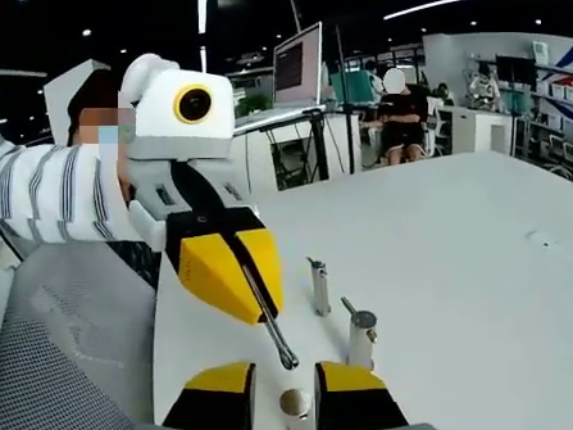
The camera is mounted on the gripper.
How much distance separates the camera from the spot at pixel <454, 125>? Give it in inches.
113.3 in
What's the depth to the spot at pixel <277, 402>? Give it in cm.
18.5 cm
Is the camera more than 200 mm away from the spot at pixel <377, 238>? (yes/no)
yes
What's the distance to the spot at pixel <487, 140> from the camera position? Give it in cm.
268.8 cm
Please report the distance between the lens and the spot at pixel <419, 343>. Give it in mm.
216 mm
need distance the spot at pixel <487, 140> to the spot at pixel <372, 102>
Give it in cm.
222.9 cm
